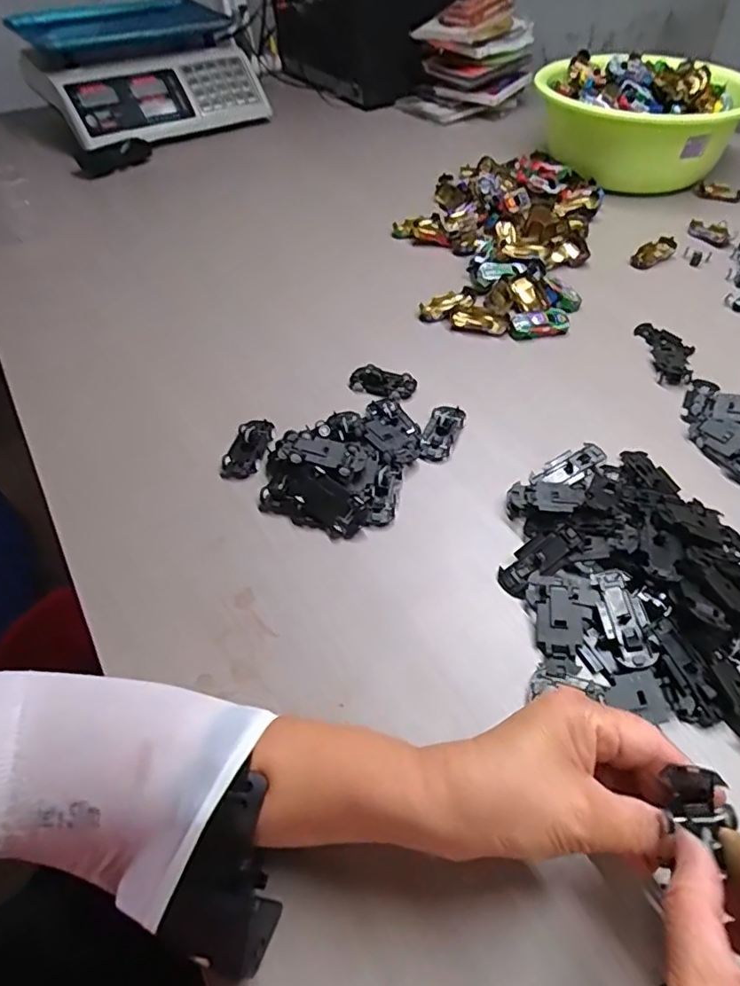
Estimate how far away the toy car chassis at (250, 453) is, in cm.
48.8
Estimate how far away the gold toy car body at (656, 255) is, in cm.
71.8
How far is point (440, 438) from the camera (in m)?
0.494
